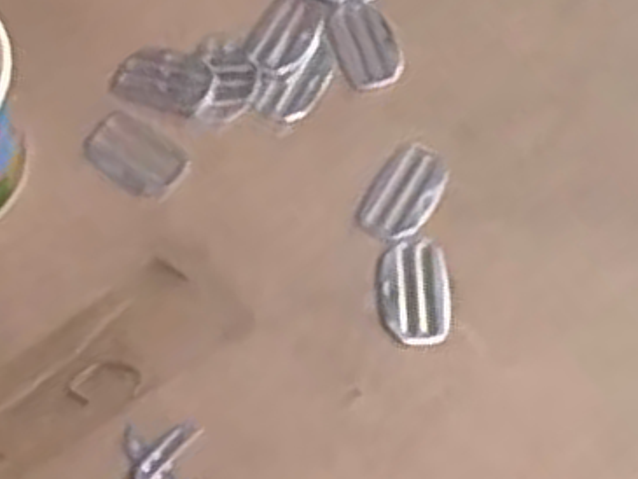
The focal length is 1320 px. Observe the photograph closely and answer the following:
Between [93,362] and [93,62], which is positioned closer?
[93,362]

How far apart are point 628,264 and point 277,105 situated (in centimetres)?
16.5

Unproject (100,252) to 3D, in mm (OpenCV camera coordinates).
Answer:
(-91, 5, 547)

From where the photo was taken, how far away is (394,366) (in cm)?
52.7

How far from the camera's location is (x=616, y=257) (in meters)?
0.548

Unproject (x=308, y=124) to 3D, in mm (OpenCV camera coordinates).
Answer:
(-5, -50, 572)

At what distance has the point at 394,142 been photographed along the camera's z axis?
0.572 m

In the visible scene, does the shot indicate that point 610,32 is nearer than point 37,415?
No

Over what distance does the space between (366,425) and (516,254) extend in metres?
0.098

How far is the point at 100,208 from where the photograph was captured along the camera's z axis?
558 mm

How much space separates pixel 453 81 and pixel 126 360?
0.626 feet

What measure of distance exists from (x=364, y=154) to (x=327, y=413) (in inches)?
4.59

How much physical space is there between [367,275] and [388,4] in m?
0.136

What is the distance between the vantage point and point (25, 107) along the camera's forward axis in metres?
0.578

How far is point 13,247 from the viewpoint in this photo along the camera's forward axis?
552mm

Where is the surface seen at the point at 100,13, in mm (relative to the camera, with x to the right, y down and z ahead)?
(-100, -104, 602)

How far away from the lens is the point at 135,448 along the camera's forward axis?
20.15 inches

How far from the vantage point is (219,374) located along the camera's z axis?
0.524 m

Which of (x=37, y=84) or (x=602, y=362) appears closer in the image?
(x=602, y=362)

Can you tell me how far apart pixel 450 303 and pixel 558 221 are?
2.46 inches

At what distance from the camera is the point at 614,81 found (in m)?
0.586
